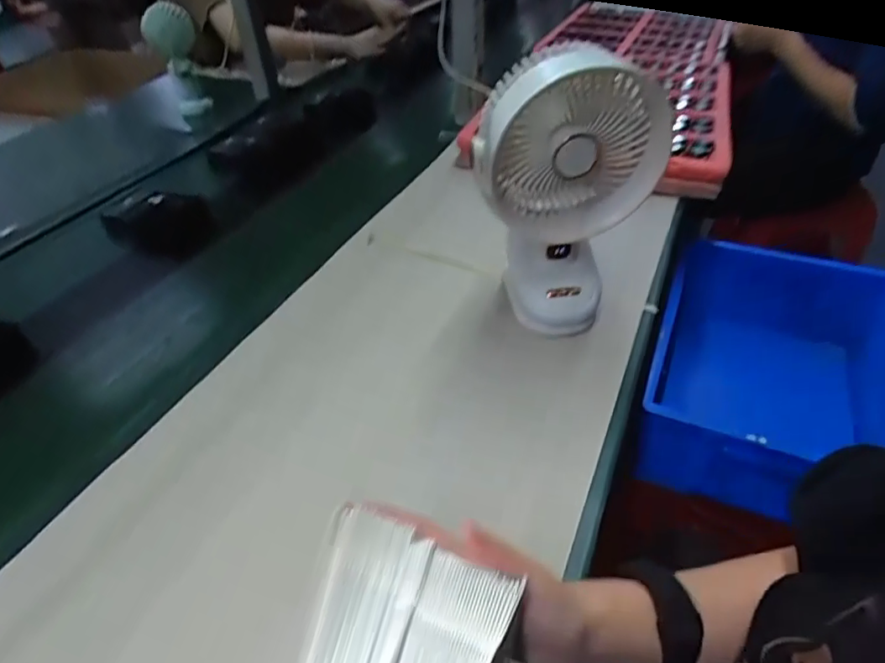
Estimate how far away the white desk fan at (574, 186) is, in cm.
48.6
